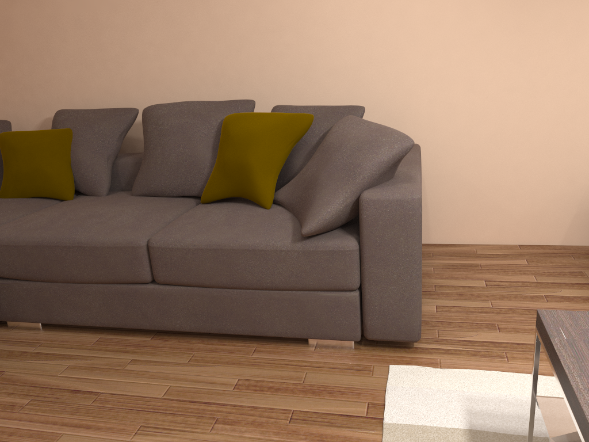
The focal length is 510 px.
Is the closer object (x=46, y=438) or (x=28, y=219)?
(x=46, y=438)

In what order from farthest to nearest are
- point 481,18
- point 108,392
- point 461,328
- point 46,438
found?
point 481,18 > point 461,328 > point 108,392 > point 46,438

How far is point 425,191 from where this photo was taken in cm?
353

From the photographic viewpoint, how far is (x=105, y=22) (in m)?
3.66

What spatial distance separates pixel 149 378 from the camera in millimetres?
2289

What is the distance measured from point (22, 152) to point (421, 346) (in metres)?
2.77

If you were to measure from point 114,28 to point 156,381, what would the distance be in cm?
261

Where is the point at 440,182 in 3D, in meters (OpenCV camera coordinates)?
(1.00, -0.27, 3.48)

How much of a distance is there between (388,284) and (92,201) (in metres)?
1.96

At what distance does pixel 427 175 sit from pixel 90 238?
7.17ft

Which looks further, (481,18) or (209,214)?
(481,18)

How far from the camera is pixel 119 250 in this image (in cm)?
249

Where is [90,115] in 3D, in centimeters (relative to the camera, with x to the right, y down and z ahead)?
(-140, -72, 351)

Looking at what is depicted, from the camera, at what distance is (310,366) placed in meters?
2.29

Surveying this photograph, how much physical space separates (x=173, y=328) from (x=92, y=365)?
0.40m

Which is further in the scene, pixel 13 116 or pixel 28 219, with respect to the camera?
pixel 13 116

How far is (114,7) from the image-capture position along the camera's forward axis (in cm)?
362

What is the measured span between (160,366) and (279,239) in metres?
0.82

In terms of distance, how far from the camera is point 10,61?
3936 millimetres

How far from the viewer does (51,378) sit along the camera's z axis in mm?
2345

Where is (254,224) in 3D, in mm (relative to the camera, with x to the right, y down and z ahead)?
(-195, 15, 2482)

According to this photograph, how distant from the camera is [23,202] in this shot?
10.7 ft

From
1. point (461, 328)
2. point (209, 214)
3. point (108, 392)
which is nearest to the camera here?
point (108, 392)
